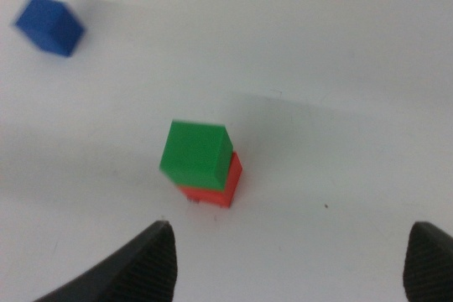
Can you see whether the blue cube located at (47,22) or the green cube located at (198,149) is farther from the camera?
Farther: the blue cube
